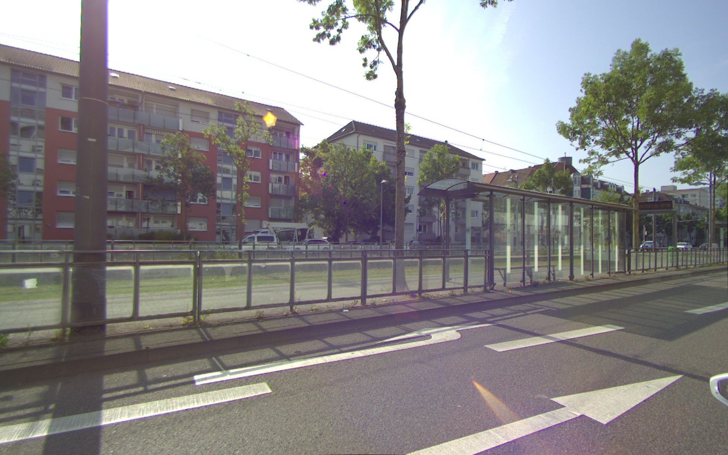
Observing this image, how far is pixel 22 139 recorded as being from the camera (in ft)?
113

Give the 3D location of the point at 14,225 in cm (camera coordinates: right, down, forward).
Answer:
(-2822, -40, 2995)

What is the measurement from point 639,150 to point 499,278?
11.2 metres

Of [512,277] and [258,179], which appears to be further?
[258,179]

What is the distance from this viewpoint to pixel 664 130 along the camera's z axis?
15163 millimetres

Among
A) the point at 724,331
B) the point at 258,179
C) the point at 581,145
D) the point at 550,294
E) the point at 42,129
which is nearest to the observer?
the point at 724,331

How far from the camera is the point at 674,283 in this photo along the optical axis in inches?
465

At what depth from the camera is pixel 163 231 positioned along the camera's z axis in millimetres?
33798

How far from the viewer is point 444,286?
27.3 feet

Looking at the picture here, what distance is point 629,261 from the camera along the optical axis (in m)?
14.2

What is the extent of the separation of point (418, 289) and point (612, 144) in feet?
54.6

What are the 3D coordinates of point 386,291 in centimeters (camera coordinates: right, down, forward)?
(38, 114, 718)

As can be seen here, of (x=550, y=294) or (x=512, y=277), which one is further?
(x=512, y=277)

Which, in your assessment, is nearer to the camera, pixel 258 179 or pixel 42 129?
pixel 42 129

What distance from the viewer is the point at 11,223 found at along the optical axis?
31964 mm

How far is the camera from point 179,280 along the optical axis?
11.4 meters

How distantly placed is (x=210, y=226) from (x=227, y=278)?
29.3 metres

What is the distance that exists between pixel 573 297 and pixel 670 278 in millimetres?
7297

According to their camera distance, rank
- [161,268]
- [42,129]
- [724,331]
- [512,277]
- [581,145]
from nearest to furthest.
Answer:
[724,331]
[512,277]
[161,268]
[581,145]
[42,129]

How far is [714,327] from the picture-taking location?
620 centimetres

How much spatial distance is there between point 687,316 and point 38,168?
44.3m

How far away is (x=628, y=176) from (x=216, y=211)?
126 feet

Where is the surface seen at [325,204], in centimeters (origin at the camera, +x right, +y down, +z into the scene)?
(-409, -248, 3689)
